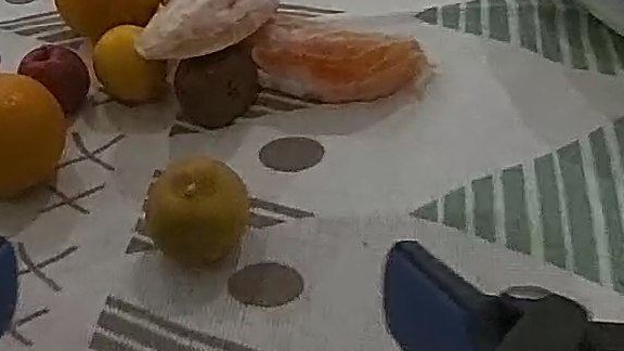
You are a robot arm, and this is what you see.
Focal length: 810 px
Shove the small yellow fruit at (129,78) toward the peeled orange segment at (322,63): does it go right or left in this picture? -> right
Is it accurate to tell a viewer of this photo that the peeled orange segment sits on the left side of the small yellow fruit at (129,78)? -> no
